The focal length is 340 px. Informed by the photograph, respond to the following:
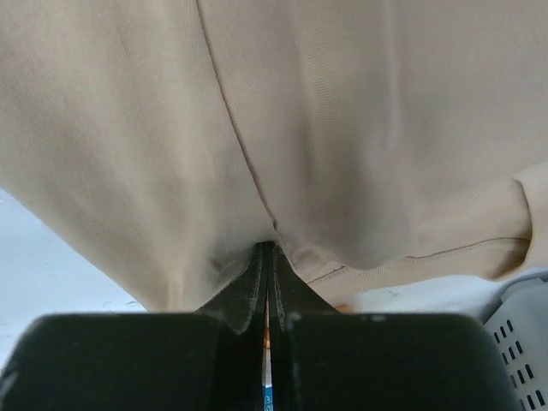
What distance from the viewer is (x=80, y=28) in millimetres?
82

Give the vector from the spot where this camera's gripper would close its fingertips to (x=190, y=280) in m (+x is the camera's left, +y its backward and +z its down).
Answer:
(0.035, 0.000, 0.012)

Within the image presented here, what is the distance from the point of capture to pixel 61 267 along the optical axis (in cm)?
14.5

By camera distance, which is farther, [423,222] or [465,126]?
[423,222]

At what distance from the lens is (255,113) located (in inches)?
4.07

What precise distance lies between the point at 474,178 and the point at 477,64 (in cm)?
4.9

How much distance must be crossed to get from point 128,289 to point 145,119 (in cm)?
8.5

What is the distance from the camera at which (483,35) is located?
3.88 inches

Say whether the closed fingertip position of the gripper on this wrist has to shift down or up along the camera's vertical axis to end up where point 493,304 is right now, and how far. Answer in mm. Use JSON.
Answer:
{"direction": "down", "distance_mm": 52}

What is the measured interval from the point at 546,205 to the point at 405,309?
0.111 metres

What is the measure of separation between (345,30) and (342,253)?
0.312ft

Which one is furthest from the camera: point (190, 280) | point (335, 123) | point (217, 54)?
point (190, 280)

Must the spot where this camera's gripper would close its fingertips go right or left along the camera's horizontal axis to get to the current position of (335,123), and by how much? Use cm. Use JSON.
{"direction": "right", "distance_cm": 2.2}

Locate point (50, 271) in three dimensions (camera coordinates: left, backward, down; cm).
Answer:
(9.8, -14.6, 2.9)

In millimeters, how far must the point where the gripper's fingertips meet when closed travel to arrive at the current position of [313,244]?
21

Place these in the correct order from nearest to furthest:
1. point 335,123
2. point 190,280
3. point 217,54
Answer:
point 217,54
point 335,123
point 190,280

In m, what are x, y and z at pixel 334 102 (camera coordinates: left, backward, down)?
(-0.019, -0.105, -0.033)

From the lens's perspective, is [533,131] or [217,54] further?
[533,131]

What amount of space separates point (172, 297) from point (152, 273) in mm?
18

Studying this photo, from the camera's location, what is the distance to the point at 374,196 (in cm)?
13.1

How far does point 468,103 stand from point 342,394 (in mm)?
117

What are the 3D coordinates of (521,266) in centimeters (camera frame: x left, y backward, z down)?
(-13.7, -18.3, 3.3)

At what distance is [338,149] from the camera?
0.116 metres

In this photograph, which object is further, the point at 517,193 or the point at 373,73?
the point at 517,193

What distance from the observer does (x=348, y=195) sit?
0.427 feet

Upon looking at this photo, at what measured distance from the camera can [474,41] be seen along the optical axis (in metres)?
0.099

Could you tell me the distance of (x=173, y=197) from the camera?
12.2 centimetres
